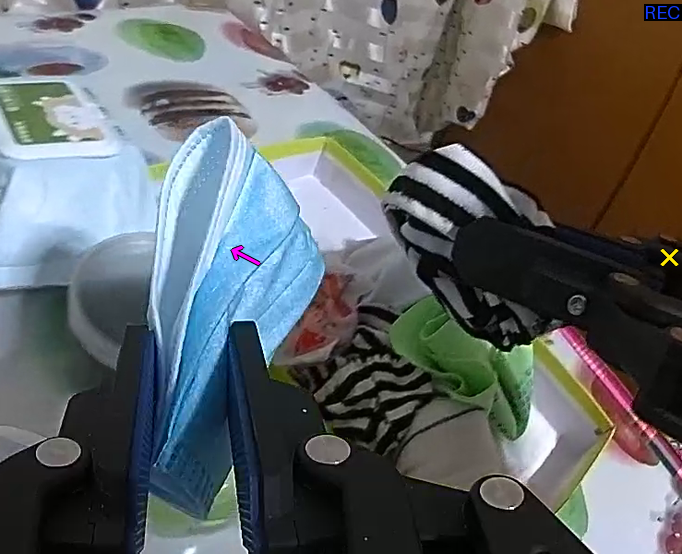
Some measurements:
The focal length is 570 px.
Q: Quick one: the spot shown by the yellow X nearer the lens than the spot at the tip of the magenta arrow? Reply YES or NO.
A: NO
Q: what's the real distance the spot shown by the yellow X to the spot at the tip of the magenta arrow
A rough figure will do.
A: 132 millimeters
